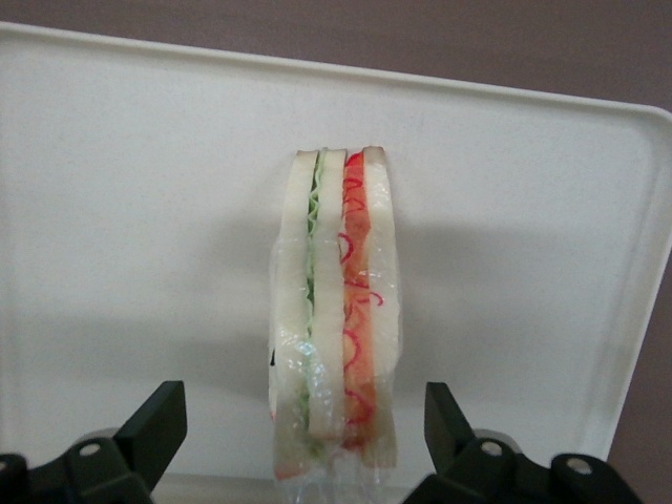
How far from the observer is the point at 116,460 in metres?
0.102

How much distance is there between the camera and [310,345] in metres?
0.144

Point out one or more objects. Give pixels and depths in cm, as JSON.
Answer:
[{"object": "sandwich", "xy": [336, 348], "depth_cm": 14.4}, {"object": "tray", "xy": [127, 210], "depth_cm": 21.3}]

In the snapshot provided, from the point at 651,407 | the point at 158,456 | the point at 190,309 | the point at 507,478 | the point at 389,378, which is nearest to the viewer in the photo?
the point at 507,478

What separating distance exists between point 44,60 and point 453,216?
0.709 feet

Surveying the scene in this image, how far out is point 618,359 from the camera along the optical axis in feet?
0.794

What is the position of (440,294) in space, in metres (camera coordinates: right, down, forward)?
(0.057, 0.021, 0.229)

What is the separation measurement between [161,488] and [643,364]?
30.7cm

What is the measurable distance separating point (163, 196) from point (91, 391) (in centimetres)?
12.5

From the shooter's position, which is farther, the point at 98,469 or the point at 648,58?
the point at 648,58

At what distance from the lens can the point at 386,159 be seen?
8.26 inches

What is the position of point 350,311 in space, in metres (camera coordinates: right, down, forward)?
(0.004, 0.020, 0.151)

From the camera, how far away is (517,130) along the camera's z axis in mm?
209

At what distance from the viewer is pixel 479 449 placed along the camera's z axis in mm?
104

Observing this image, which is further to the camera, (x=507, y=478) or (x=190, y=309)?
(x=190, y=309)

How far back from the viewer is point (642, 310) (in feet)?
0.767

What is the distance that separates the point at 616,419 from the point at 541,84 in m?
0.206

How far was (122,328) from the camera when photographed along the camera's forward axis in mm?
229
